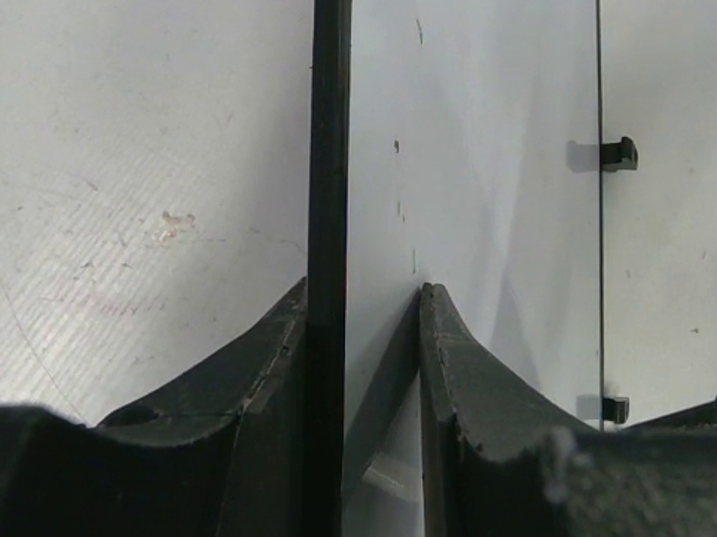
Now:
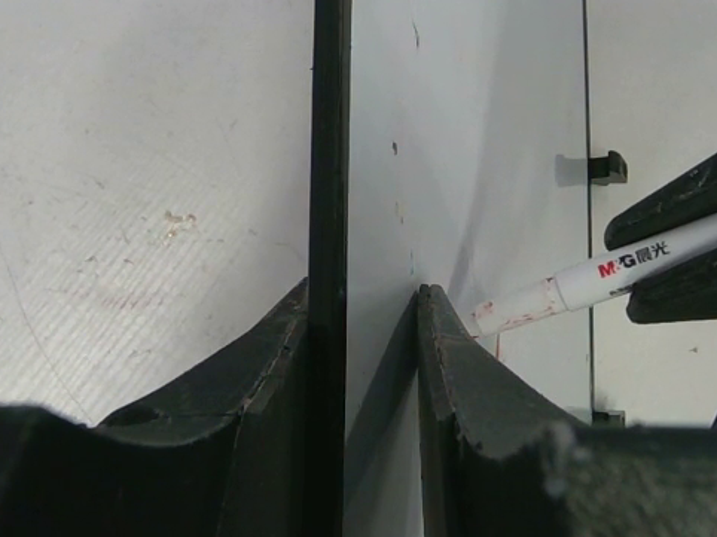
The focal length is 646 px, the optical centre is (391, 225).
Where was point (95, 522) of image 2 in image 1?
on the gripper
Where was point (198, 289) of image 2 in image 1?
[200, 291]
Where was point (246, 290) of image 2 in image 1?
[249, 291]
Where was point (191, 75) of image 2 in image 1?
[183, 67]
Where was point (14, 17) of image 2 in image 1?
out of view
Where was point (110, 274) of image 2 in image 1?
[108, 280]
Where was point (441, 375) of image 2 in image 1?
on the gripper
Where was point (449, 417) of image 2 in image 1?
on the gripper
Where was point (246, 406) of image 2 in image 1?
on the gripper
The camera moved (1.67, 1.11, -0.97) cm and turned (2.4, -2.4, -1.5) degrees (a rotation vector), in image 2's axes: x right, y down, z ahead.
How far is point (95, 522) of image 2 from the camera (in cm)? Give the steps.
Match in image 1: it moves with the camera, so can't triangulate
Estimated depth ~ 4.3 cm
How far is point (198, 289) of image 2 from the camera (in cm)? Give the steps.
Match in image 1: (200, 291)
Lens distortion: small
Corrected for the turn = (200, 291) rotated by (-2.4, 2.4, 1.5) degrees = (226, 313)
Disparity in x = 226 - 198 = 28 px
Pixels from centre = 226 - 391 = -165 px
Depth = (focal length * move right - pixels from centre * move ahead) / disparity = (646 * 1.67 - (-165) * (-0.97)) / 28 = (1078.82 - 160.05) / 28 = 918.77 / 28 = 32.8 cm
